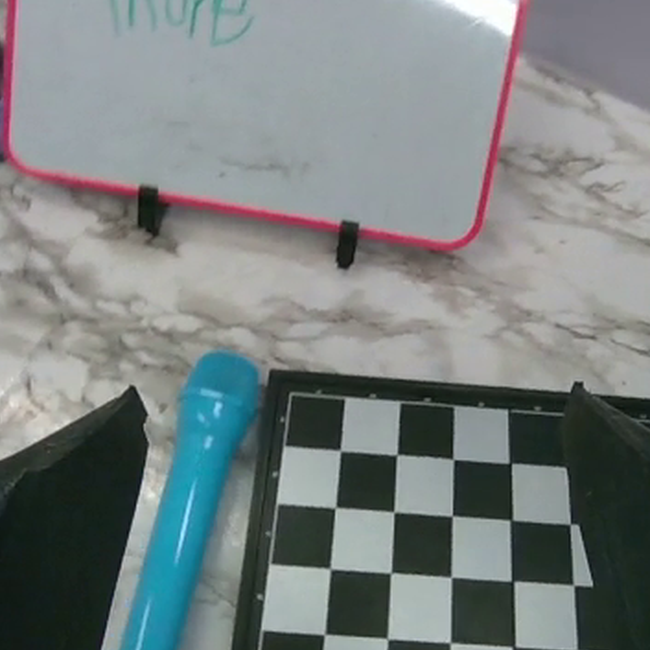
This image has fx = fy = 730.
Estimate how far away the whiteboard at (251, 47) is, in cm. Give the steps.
Actual size ≈ 35.2 cm
Opposite edges: (8, 35), (515, 61)
Size in pixels = √((515 − 8)² + (61 − 35)²) = 508 px
Depth = focal length × actual size ÷ size in pixels = 730 × 35.2 ÷ 508 = 50.6 cm
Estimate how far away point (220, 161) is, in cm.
51.2
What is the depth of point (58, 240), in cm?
53.1
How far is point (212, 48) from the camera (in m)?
0.495
